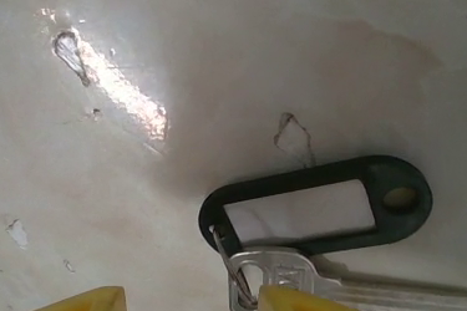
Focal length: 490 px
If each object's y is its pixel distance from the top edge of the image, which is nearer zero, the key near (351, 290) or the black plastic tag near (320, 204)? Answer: the black plastic tag
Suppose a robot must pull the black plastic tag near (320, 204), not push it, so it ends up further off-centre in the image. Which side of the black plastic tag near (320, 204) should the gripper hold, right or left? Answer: right
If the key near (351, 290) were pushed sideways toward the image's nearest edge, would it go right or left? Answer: right
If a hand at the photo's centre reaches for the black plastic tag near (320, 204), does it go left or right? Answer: right
